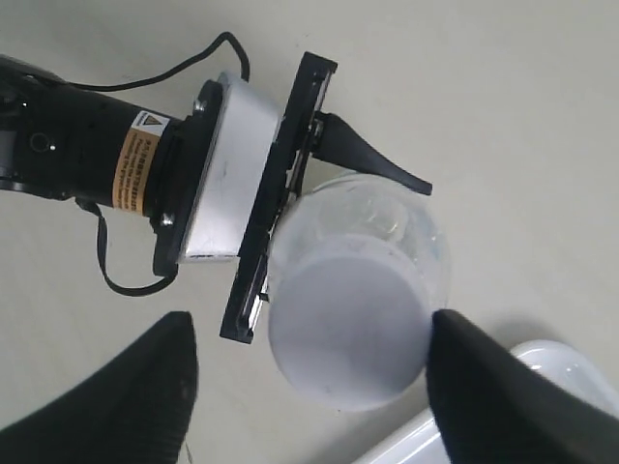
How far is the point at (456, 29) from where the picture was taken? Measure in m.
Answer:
Somewhere near 0.370 metres.
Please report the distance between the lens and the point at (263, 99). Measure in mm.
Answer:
Close to 187 millimetres.
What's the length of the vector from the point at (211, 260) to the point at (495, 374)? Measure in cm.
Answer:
The distance is about 12.6 centimetres.
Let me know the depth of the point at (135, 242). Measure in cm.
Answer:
It's 37.4 centimetres away.
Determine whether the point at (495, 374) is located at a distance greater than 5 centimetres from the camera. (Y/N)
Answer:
Y
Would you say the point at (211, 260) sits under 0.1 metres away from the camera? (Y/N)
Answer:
N
